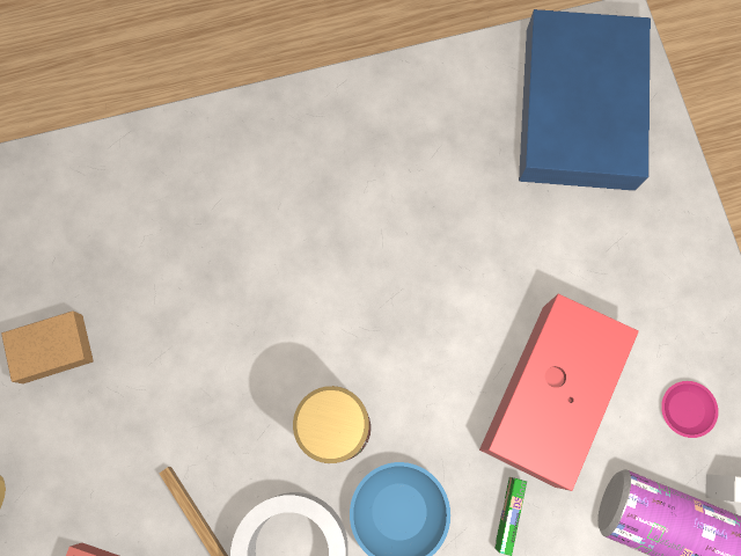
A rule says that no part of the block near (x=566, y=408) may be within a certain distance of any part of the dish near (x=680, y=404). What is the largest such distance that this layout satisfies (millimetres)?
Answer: 61
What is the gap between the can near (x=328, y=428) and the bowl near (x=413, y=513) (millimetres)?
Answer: 20
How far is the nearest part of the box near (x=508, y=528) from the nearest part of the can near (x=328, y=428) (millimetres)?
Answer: 145
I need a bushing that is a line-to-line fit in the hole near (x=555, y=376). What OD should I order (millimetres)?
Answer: 20
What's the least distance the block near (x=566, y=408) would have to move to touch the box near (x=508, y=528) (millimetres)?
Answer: 8
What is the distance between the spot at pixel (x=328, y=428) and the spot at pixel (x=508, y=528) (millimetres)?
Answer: 207
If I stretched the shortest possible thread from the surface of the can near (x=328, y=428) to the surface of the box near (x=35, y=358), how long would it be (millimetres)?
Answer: 231
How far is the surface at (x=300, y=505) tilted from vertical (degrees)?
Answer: 90
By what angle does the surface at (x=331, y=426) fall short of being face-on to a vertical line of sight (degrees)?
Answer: 0
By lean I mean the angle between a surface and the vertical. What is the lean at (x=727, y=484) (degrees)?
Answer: 0
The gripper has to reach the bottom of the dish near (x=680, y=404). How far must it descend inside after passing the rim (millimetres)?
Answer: 8
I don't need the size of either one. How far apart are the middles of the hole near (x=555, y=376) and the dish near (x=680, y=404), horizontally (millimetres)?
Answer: 148
